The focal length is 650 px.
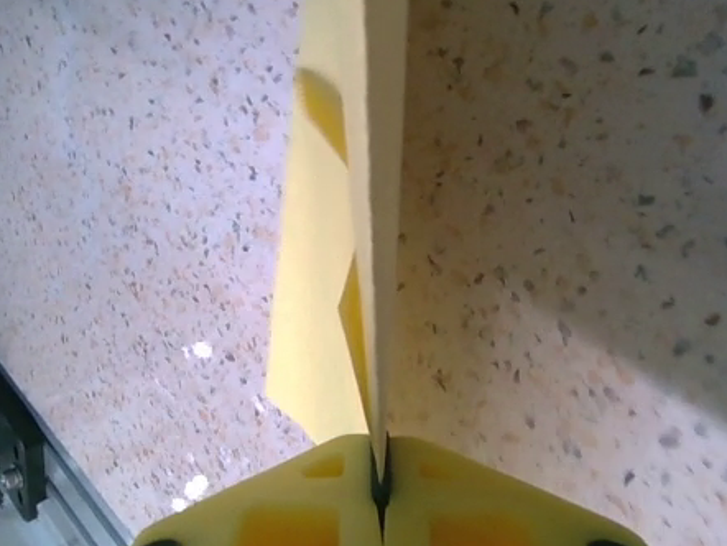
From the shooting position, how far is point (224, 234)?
177 mm

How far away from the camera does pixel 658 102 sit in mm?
91

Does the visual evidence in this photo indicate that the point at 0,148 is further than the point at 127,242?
Yes

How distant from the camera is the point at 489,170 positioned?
11.4 cm

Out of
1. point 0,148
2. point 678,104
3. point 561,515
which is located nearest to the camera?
point 561,515

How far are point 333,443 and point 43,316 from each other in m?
0.250

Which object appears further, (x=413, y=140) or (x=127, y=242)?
(x=127, y=242)

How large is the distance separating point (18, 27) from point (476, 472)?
239mm

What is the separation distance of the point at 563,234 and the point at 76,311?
21.9 cm

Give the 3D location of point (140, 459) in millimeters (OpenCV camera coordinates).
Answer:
(-88, 74, 260)

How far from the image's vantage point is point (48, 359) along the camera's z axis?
0.304 meters

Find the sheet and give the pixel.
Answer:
(357,127)

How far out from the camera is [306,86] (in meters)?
0.137

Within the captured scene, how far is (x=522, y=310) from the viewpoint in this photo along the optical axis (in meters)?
0.118

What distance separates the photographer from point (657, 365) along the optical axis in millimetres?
103

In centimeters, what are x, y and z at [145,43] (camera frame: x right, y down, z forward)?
(-6.2, -6.5, 17.9)

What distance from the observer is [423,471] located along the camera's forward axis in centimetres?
7.9

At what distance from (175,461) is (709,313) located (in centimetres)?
19.6
